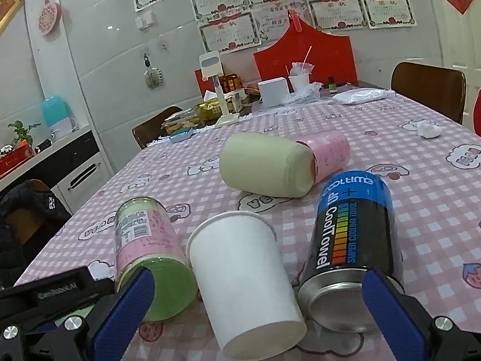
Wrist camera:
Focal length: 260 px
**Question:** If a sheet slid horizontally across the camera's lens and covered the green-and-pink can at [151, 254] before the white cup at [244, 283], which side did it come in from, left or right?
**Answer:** left

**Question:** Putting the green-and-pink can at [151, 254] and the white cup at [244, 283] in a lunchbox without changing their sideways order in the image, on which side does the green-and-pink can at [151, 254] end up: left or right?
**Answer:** left

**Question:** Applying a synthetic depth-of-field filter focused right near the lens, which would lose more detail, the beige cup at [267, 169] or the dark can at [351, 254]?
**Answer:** the beige cup

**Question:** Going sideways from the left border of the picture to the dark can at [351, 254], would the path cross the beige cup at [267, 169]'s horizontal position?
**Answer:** yes

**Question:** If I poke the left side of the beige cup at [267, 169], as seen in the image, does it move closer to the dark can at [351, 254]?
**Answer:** yes

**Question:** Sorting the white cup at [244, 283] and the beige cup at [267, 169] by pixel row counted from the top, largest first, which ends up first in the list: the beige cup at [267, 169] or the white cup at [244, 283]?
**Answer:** the white cup

